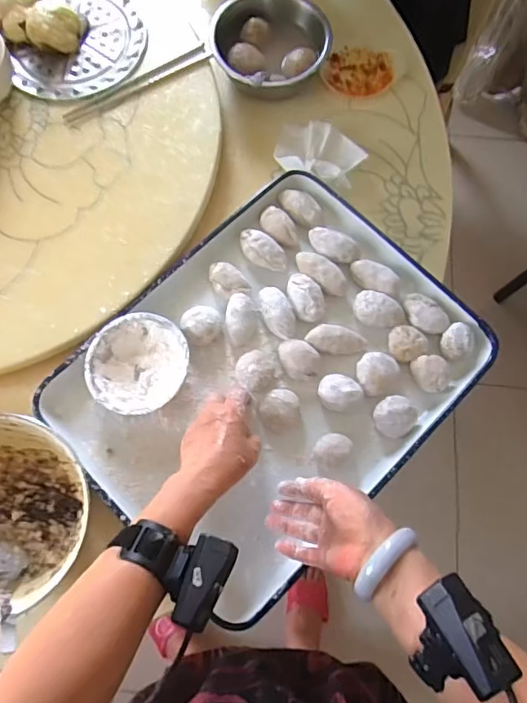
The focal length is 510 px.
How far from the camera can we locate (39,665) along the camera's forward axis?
32.9 cm

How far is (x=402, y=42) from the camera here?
770 millimetres

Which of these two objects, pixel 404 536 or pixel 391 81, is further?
pixel 391 81

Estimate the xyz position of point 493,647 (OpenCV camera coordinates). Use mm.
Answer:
(151, 194, 332)

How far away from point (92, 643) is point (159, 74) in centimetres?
69.3

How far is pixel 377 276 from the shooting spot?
63.0 cm

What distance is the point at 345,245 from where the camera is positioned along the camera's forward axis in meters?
0.639

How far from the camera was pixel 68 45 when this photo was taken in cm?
70.6

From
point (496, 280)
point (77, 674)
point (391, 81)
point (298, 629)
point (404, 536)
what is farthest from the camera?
point (496, 280)

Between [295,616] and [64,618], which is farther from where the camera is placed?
[295,616]

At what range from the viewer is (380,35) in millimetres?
776

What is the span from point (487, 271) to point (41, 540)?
1.473 meters

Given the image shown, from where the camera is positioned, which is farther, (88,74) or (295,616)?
(295,616)

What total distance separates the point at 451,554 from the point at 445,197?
984 mm

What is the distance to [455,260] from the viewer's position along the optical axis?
156.4cm

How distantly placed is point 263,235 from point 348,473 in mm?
312

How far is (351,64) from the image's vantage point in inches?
29.92

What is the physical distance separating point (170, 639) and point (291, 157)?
1076 millimetres

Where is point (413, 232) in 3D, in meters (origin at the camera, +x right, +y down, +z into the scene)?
(0.203, -0.162, 0.686)

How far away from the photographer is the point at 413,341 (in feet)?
1.997

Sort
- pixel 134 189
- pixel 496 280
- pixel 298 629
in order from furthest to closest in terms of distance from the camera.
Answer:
pixel 496 280
pixel 298 629
pixel 134 189

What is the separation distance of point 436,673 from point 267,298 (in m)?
0.409

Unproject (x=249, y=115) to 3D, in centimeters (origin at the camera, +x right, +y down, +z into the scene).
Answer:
(-2.1, -34.4, 73.7)
